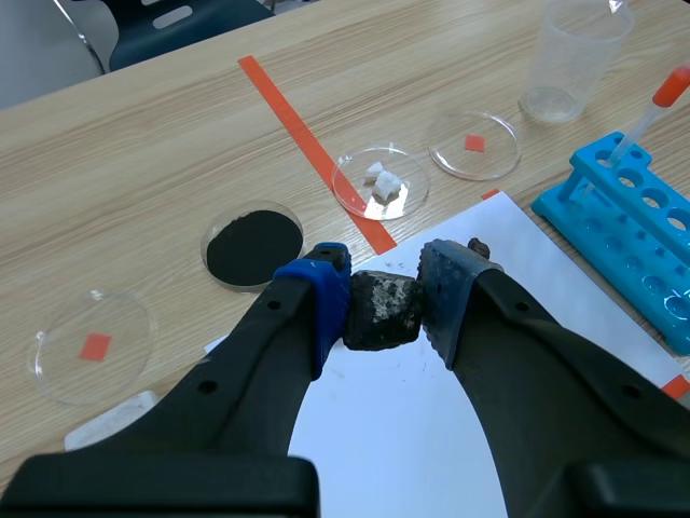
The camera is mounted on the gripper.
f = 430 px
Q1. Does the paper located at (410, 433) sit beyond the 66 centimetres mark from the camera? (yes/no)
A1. no

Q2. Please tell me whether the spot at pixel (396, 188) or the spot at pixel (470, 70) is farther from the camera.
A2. the spot at pixel (470, 70)

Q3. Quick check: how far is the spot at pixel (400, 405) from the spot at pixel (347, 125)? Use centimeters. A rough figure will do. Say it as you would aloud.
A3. twenty-nine centimetres

